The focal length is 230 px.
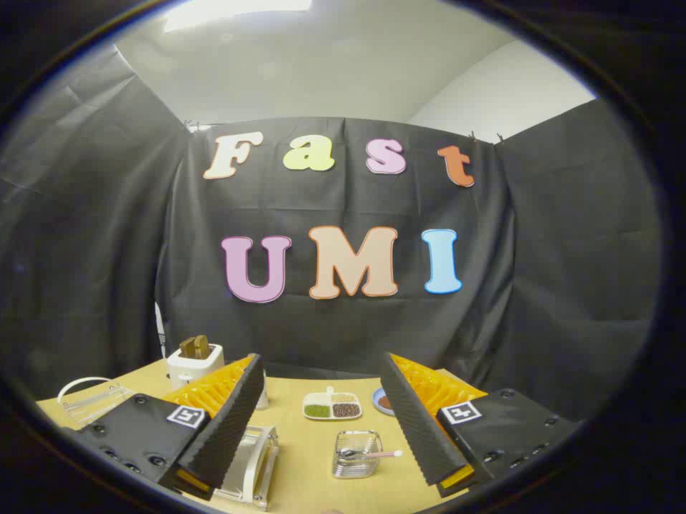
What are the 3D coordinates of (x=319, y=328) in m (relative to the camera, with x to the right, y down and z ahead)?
(-0.089, 0.323, 0.888)

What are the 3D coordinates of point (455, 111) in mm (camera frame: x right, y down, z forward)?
(977, -1415, 1414)

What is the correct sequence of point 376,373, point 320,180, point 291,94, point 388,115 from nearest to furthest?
point 376,373
point 320,180
point 291,94
point 388,115

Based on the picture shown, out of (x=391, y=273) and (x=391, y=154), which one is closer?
(x=391, y=273)

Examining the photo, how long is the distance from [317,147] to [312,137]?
8.6cm

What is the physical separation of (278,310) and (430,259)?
0.68m

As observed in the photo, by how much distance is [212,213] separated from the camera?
36.82 inches

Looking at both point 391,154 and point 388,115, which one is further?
point 388,115

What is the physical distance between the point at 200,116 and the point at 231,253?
210.8 centimetres

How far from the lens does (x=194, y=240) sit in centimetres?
89.3

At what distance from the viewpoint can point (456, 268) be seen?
3.112 feet

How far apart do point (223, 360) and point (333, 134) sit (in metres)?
1.24

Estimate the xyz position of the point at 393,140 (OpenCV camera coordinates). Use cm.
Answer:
(27.4, -69.6, 106.6)

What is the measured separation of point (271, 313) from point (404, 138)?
118.3 cm

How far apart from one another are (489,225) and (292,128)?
44.84 inches

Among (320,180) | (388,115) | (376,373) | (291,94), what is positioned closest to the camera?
(376,373)

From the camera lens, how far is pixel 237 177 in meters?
0.97

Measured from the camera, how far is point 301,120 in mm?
1061

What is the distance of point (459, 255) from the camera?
3.147 ft

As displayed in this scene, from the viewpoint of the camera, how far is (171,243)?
868 mm

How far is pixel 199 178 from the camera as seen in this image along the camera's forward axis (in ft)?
3.09

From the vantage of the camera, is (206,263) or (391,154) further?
(391,154)

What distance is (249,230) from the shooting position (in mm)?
939
